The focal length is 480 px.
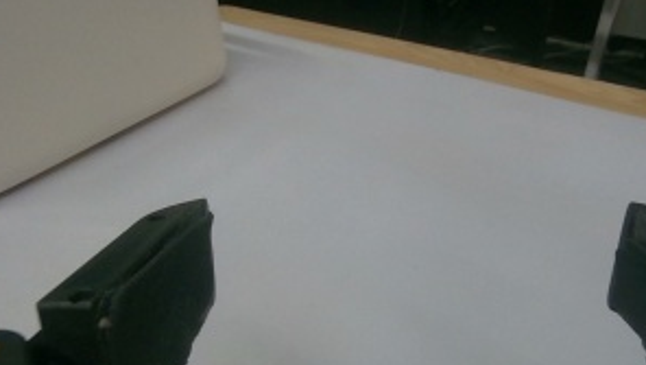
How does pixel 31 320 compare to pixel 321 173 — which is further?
pixel 321 173

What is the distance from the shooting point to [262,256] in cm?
26.2

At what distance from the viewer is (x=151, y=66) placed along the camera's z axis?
1.216 feet

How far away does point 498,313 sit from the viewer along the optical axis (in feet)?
0.713

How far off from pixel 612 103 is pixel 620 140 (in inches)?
4.12

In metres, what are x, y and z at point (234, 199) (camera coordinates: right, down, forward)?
(-0.055, 0.011, 0.305)

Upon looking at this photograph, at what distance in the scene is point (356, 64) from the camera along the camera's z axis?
459 mm

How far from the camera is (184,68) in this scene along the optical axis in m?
0.396

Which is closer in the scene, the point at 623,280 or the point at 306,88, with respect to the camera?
the point at 623,280

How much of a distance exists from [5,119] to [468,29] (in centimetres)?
202.9

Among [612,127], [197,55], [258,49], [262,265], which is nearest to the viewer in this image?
[262,265]

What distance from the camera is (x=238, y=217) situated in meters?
0.290

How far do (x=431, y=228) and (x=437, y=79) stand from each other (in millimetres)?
198

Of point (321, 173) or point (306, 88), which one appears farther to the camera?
point (306, 88)

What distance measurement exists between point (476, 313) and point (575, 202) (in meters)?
0.110

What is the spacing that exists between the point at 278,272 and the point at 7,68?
200 mm

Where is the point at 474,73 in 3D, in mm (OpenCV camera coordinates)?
(154, -111, 474)

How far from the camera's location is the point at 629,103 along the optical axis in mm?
405

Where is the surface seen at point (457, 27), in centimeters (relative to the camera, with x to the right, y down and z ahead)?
(55.9, -64.3, 194.9)

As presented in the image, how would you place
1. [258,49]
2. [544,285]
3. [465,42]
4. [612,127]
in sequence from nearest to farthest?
[544,285]
[612,127]
[258,49]
[465,42]

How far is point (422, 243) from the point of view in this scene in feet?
0.850

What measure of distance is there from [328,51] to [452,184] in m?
0.246

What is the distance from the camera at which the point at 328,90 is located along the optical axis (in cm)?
41.8
